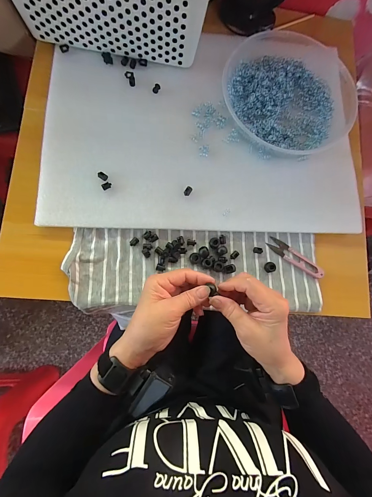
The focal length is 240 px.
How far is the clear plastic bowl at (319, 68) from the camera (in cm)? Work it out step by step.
Endpoints: (222, 94), (357, 94)
Real size ~ 23.3 cm
Size in pixels = 357 - 222 = 135 px
Distance = focal length * real size / size in pixels = 240 * 23.3 / 135 = 41.4 cm
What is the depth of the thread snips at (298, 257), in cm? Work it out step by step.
Endpoints: (269, 237), (324, 275)
Real size ~ 10.8 cm
Size in pixels = sqrt((324 - 269)**2 + (275 - 237)**2) = 67 px
Distance = focal length * real size / size in pixels = 240 * 10.8 / 67 = 38.7 cm
